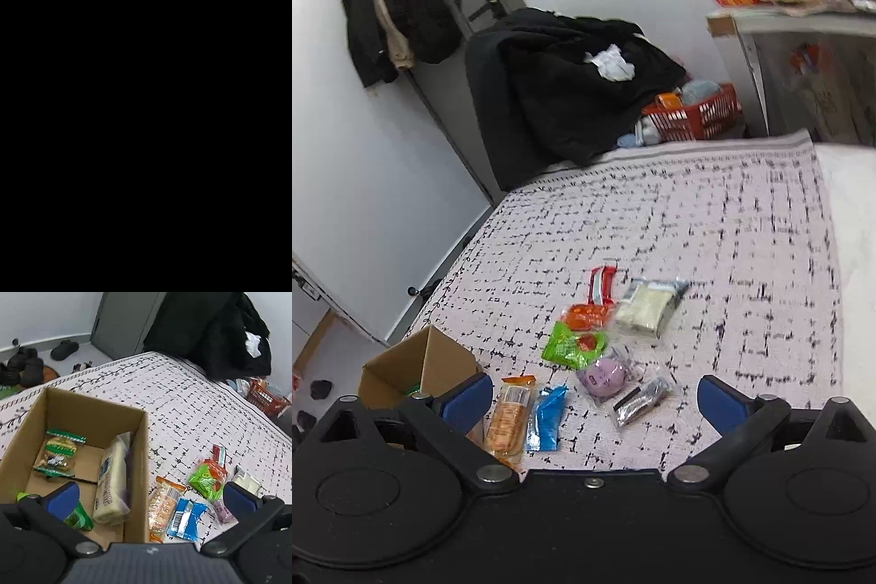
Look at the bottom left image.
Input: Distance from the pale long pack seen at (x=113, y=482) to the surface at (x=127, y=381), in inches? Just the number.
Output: 12.0
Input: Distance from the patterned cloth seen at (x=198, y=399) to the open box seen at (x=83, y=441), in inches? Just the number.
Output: 12.9
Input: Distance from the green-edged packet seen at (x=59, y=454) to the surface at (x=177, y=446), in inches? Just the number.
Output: 8.5
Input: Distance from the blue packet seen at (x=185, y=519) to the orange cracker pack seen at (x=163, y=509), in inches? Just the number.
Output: 1.4
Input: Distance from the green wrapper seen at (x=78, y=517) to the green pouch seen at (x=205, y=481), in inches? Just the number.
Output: 8.1
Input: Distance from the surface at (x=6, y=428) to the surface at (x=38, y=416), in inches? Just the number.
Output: 3.6
